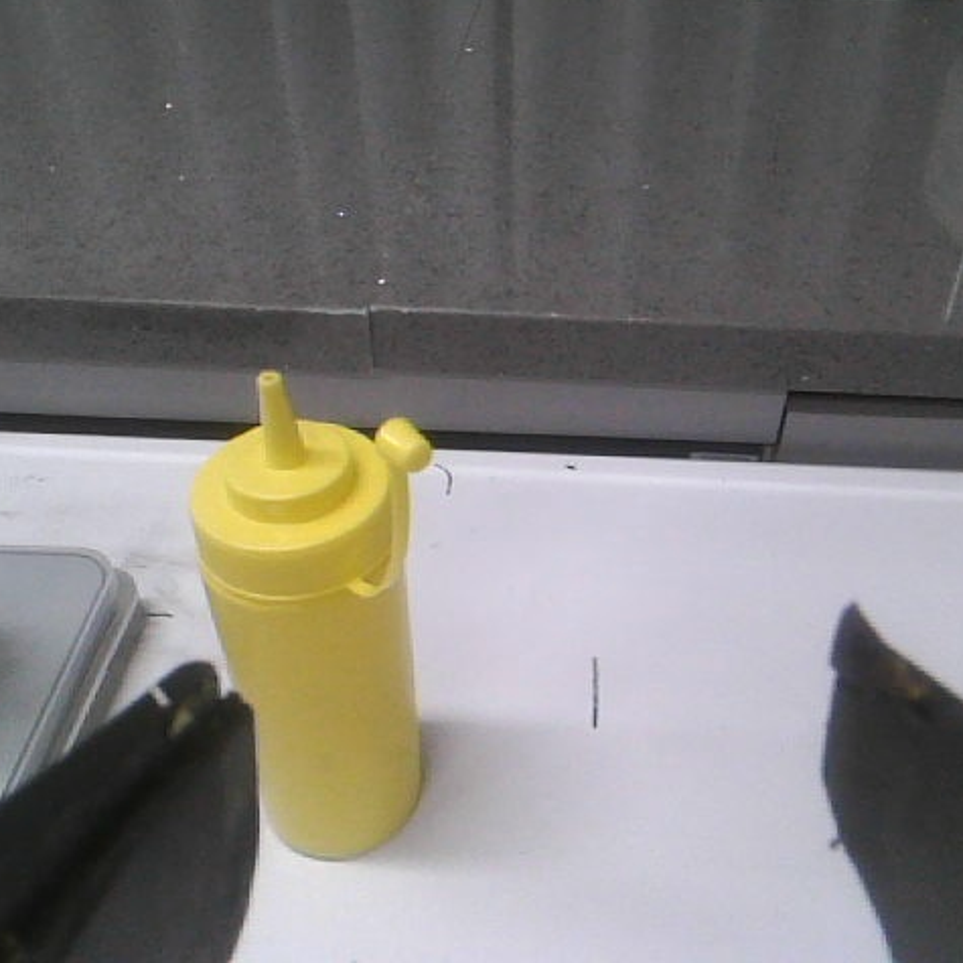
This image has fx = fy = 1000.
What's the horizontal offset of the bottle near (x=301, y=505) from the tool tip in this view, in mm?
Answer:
The sideways correction needed to align the end effector with the bottle near (x=301, y=505) is 64 mm left.
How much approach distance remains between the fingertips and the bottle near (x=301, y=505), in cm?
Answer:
Looking down the gripper's axis, the fingertips are behind the bottle near (x=301, y=505) by 16.0 cm.
